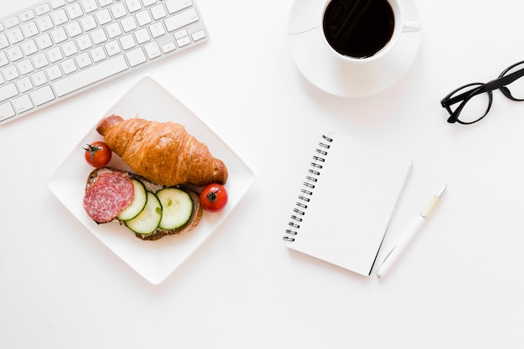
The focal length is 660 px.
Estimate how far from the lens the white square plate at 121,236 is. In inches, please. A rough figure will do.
Maybe 32 in.
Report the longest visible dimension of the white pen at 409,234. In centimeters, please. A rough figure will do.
14 cm or so.
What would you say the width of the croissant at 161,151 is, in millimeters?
roughly 71 mm
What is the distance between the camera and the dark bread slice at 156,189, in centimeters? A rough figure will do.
Depth: 80 cm.
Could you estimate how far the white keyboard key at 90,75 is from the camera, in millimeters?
The white keyboard key at 90,75 sits about 797 mm away.
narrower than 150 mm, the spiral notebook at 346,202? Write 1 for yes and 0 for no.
1
